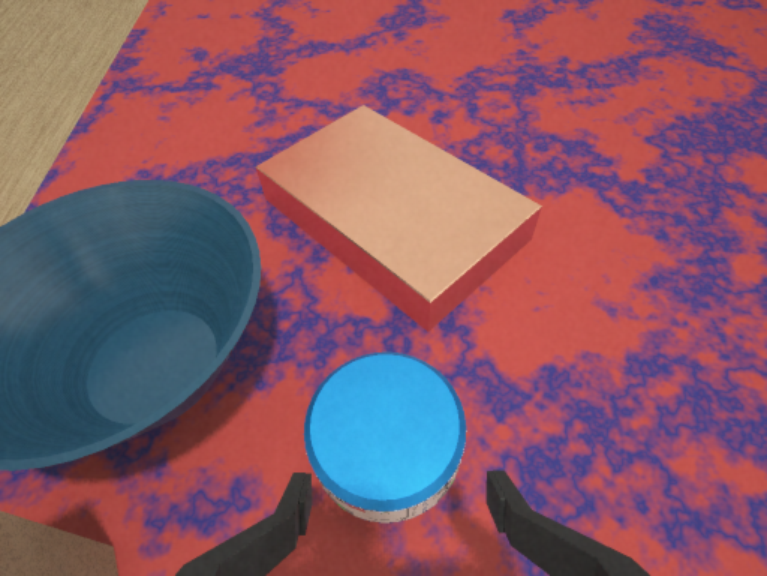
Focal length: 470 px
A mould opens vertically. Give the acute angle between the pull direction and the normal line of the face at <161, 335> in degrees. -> 0°
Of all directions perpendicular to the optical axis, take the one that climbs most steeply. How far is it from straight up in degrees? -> 53°
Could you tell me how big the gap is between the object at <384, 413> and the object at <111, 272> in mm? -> 49mm
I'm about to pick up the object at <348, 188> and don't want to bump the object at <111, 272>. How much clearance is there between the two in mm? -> 69mm
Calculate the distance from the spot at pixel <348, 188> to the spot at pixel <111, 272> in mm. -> 172mm
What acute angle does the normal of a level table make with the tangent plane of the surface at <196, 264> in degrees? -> 30°
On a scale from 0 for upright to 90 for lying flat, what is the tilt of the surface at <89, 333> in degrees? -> 31°
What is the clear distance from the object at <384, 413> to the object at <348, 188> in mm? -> 36mm
